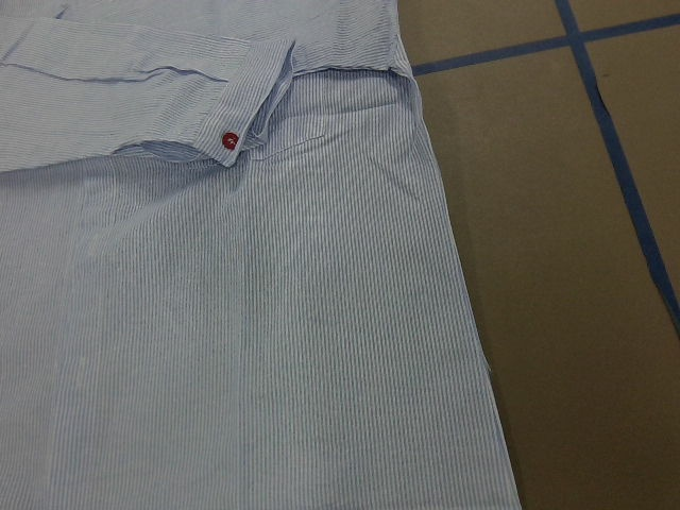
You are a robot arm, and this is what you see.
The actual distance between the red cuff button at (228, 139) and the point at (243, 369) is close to 171 millimetres.
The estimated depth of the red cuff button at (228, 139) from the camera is 372 millimetres.
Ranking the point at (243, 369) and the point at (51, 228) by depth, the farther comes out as the point at (51, 228).
